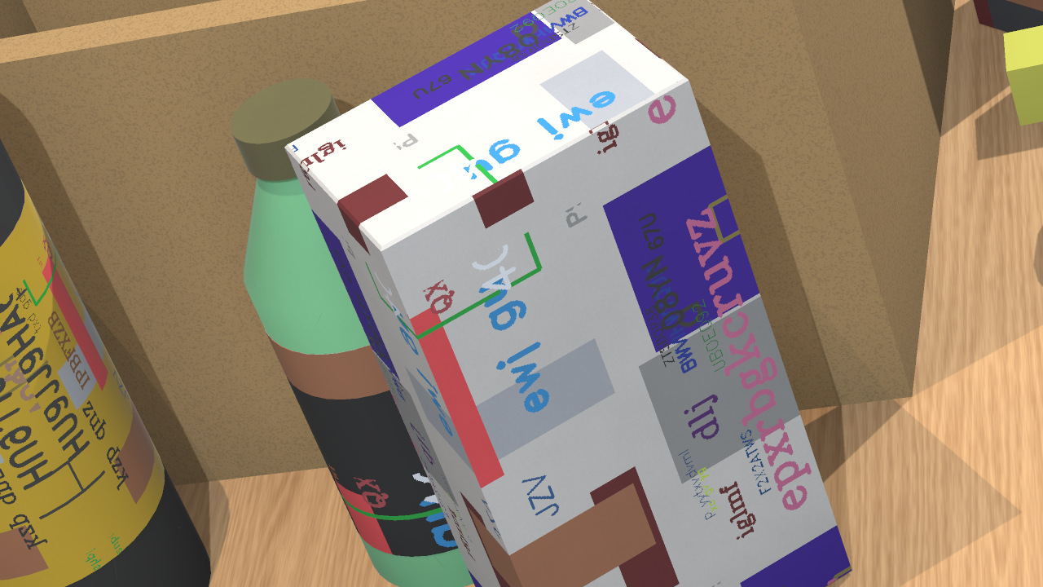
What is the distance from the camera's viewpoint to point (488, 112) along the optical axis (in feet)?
2.593

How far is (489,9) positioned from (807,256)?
12.2 centimetres

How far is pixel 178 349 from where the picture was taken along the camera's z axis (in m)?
0.967

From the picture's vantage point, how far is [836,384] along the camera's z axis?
3.050 ft

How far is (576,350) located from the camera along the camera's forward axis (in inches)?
31.39

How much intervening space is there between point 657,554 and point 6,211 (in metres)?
0.207

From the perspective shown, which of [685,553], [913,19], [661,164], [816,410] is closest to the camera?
[661,164]

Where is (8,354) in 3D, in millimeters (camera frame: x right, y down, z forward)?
(-146, 17, 873)

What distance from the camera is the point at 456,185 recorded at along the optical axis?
769 millimetres

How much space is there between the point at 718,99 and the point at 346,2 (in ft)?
0.358

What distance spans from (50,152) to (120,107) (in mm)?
31

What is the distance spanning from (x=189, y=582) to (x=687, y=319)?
8.58 inches

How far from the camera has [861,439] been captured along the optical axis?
919 millimetres

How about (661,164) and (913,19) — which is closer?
(661,164)

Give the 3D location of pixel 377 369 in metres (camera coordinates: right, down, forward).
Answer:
(-0.041, 0.022, 0.873)

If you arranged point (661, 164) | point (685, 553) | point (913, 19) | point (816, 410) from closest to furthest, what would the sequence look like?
1. point (661, 164)
2. point (685, 553)
3. point (816, 410)
4. point (913, 19)

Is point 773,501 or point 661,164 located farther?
point 773,501

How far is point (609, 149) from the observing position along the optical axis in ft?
2.539

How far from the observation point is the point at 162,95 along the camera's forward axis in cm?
90.2

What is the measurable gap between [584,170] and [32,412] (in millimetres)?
203

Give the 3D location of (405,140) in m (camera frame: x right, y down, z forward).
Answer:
(-0.030, -0.039, 0.792)

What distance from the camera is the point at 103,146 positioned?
0.919 metres
